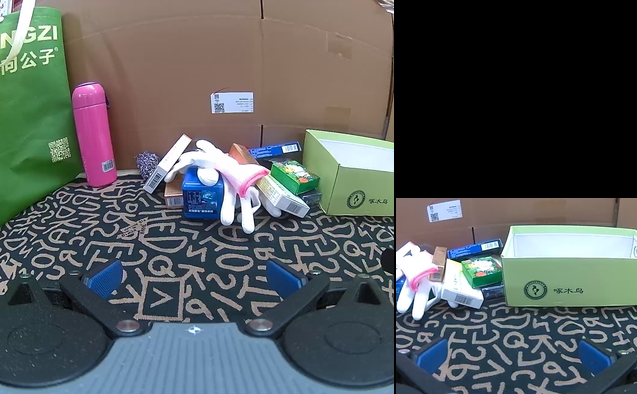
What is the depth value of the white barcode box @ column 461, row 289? 30.7 centimetres
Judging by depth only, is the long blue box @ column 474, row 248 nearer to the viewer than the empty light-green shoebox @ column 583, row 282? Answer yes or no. no
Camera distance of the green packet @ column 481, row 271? 33.5 centimetres
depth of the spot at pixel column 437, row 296 30.5 centimetres
